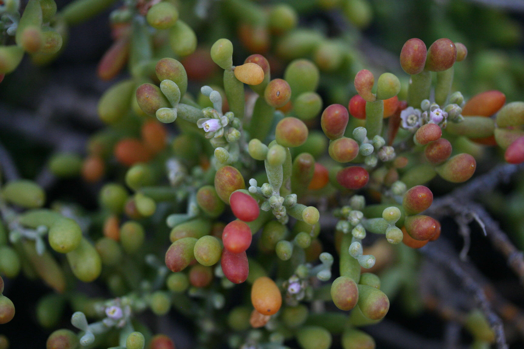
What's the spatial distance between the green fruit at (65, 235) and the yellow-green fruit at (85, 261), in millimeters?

9 mm

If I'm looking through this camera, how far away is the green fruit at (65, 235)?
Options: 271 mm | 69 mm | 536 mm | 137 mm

137 mm

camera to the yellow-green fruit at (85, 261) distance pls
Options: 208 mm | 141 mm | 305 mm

141 mm

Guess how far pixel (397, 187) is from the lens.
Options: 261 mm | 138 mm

138 mm

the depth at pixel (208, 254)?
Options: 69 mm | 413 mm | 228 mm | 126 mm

126 mm

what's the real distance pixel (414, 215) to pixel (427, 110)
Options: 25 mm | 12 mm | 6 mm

25 mm

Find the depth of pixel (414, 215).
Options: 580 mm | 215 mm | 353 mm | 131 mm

131 mm

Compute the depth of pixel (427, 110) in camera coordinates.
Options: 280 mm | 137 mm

137 mm

